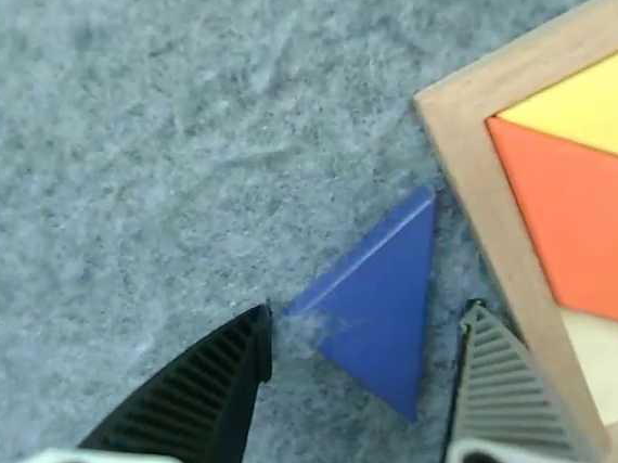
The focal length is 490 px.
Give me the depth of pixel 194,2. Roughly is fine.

About 10 centimeters from the camera.

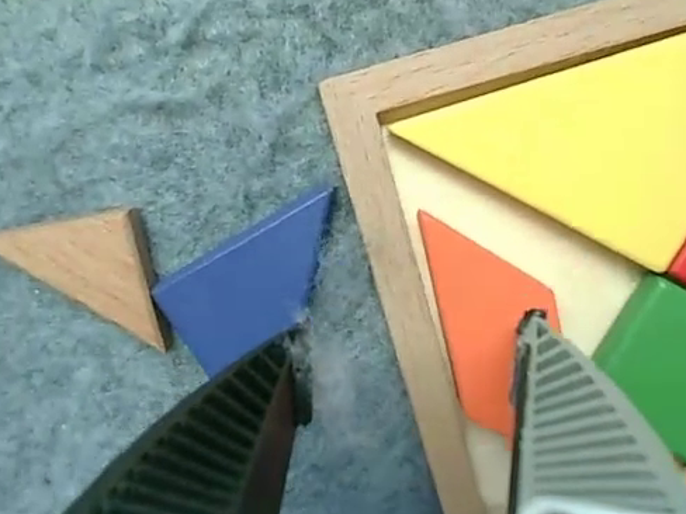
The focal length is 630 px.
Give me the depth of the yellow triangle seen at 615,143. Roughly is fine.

About 13 centimeters from the camera.

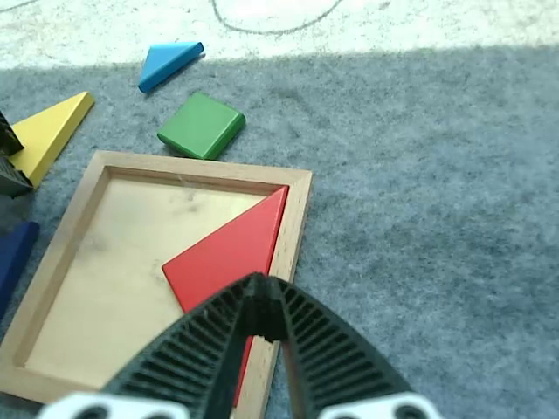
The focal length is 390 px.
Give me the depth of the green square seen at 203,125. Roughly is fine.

About 21 centimeters from the camera.

